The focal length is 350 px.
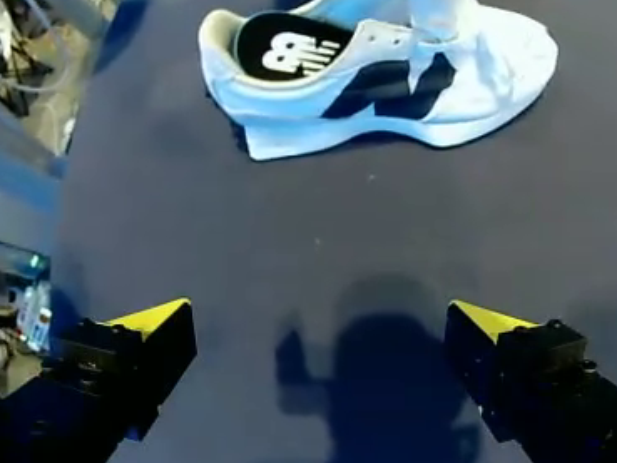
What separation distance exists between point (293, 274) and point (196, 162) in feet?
0.45

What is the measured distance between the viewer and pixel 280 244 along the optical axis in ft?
0.91

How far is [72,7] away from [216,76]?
155.6 centimetres

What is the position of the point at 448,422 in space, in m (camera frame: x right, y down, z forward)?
(0.102, 0.148, 0.222)

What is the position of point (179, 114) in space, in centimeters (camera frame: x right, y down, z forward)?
(-13.3, -11.6, 32.7)

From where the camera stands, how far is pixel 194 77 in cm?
33.4

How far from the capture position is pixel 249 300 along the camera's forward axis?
0.27m

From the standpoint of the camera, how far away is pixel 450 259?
24.7 cm

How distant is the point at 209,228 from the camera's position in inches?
11.53

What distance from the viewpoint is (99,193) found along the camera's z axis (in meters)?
0.33

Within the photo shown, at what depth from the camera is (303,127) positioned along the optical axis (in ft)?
0.86

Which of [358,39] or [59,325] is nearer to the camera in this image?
[358,39]

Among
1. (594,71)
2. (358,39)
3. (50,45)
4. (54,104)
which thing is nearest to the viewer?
(358,39)

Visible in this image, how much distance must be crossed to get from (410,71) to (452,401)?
234mm

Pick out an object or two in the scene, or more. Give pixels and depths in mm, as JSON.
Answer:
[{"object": "shoe", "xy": [382, 69], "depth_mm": 189}, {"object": "insole", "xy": [276, 47], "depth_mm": 221}]

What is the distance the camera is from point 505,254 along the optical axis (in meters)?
0.24

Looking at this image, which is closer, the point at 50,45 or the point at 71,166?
the point at 71,166

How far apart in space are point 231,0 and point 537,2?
368mm
